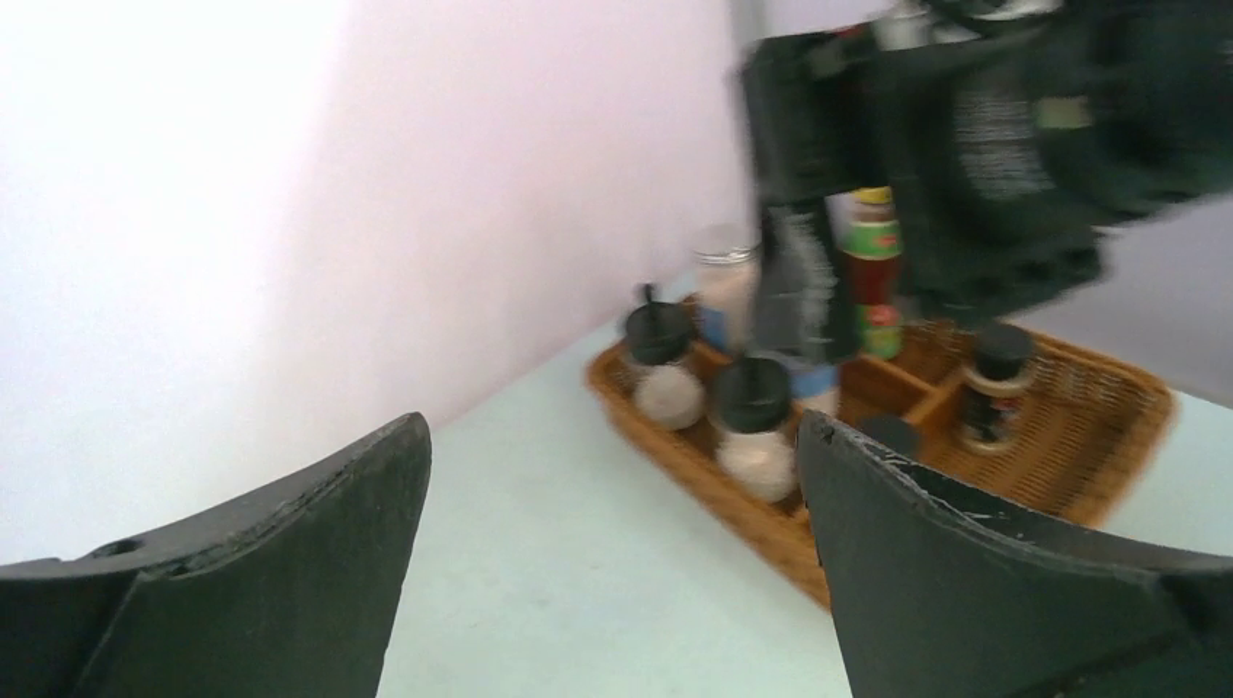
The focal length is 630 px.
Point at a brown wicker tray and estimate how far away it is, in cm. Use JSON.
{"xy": [1098, 406], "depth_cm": 49.1}
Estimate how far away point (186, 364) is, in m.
0.527
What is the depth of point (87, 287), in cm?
46.8
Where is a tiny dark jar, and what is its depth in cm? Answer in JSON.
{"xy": [1003, 348], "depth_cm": 44.4}
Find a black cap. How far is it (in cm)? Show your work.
Location: (656, 323)
Edge pixels: (628, 315), (689, 345)
Span in pixels = sqrt((689 - 628)^2 + (345 - 315)^2) = 68 px
Actual span: about 6.0 cm
Distance = focal length * actual span / span in pixels = 630 * 6.0 / 68 = 55.6 cm
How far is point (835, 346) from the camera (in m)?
0.195
